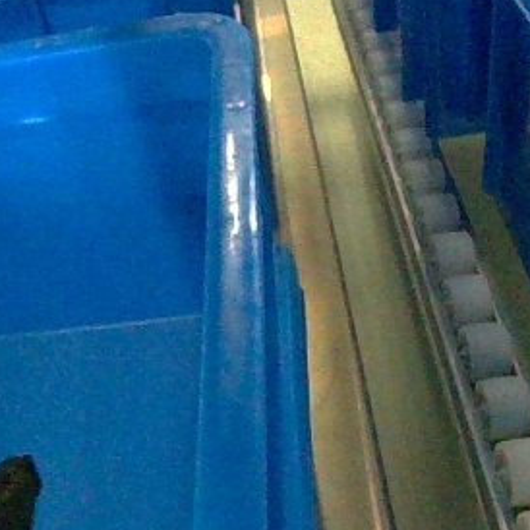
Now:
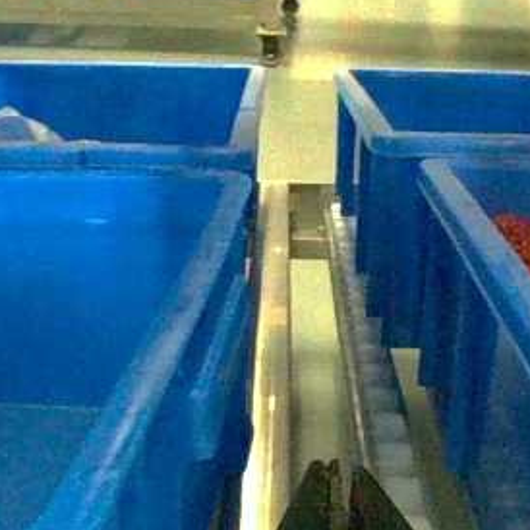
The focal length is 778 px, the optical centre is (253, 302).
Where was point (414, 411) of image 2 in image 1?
[485, 234]
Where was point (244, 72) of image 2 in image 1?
out of view
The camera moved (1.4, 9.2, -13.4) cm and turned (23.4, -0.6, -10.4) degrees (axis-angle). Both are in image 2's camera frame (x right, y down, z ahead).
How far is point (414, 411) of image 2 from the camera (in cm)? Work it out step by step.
In image 1: (485, 234)
Lens distortion: small
Corrected for the turn = (485, 234) rotated by (-23.4, 0.6, 10.4) degrees = (487, 608)
Parallax in y = 608 - 411 = 197 px
Pixels from centre = 608 - 302 = 306 px
Depth = (focal length * move down - pixels from centre * move ahead) / parallax = (778 * 9.2 - 306 * (-13.4)) / 197 = (7157.6 - (-4100.4)) / 197 = 11258 / 197 = 57.1 cm
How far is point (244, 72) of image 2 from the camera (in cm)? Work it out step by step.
In image 1: out of view, so can't triangulate
Depth by eye ~ 96.9 cm
